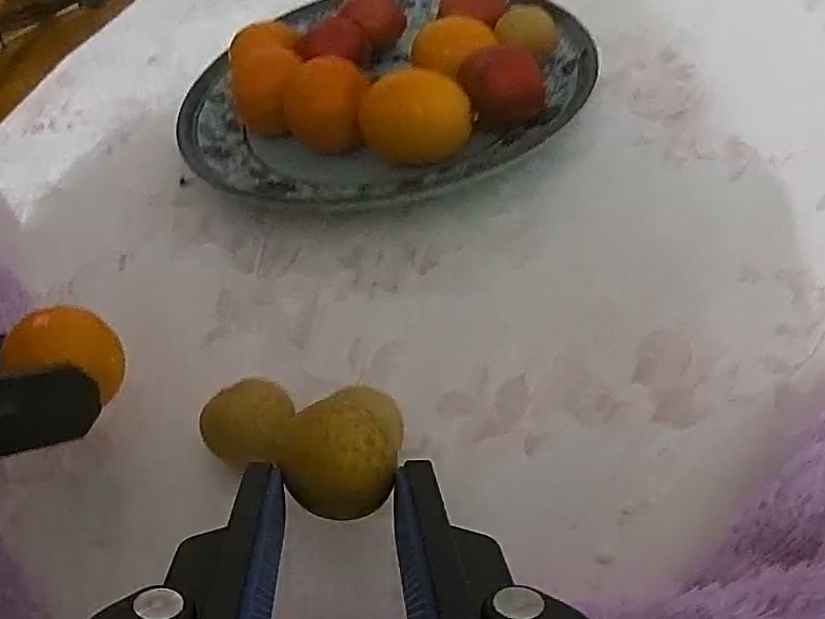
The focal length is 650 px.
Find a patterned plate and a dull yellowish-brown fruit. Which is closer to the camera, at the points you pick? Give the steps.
Patterned plate: at (244, 165), depth ≈ 24.9 cm
Dull yellowish-brown fruit: at (244, 422), depth ≈ 16.0 cm
Compare the depths: 16.0 < 24.9
Closer: dull yellowish-brown fruit
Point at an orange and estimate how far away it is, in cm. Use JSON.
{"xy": [75, 336], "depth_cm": 15.6}
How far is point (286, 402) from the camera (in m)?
0.17
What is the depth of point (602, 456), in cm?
15.0
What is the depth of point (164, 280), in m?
0.23
